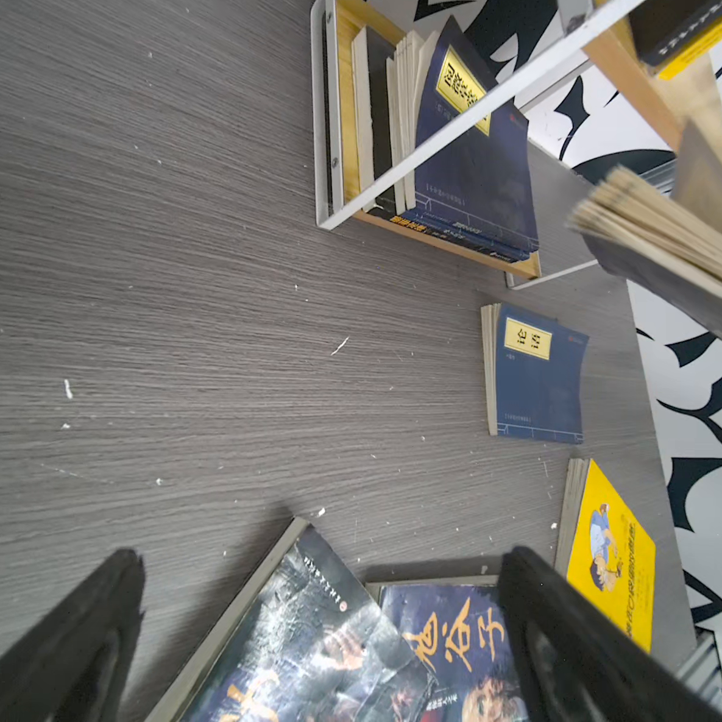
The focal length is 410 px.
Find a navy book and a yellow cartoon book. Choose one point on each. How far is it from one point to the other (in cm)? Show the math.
Navy book: pixel (534, 352), depth ≈ 47.0 cm
Yellow cartoon book: pixel (607, 545), depth ≈ 48.9 cm
Gap across the image ≈ 23.8 cm
Depth gap = 48.9 - 47.0 = 1.9 cm
Distance = √(gap across the image² + depth gap²) = √(23.8² + 1.9²) = 23.9 cm
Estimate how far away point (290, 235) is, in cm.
31.8
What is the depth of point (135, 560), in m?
0.095
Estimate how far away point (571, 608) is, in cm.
7.2
